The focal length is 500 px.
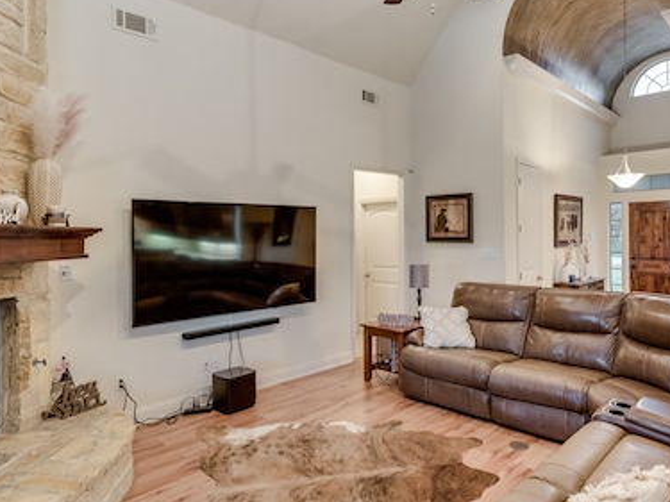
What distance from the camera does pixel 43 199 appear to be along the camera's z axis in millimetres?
3065

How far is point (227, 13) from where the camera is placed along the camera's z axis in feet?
14.4

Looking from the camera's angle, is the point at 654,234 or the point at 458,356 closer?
the point at 458,356

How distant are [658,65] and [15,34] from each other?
858 centimetres

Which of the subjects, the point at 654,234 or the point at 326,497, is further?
the point at 654,234

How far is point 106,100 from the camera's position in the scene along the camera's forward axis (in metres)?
3.76

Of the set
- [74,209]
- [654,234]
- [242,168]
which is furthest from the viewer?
[654,234]

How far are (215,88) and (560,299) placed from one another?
134 inches

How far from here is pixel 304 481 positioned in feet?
9.70

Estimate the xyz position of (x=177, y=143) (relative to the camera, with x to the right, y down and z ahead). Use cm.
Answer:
(-124, -88, 416)

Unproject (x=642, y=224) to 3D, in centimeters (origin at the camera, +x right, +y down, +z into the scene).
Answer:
(489, -43, 736)

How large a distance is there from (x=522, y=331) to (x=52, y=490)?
3.23m

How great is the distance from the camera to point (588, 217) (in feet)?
23.5

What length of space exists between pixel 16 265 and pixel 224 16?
263 cm

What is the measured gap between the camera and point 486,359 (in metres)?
3.80

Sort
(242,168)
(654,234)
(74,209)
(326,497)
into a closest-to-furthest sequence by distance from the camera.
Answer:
(326,497)
(74,209)
(242,168)
(654,234)

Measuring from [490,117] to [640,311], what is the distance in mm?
2807

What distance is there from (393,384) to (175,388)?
1891 mm

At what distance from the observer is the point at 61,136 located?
129 inches

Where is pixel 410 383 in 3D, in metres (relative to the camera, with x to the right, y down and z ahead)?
(0.66, 1.12, 4.24)

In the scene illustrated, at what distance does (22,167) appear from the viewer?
3.12 m

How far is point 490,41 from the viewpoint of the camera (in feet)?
17.2

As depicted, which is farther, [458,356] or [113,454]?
[458,356]
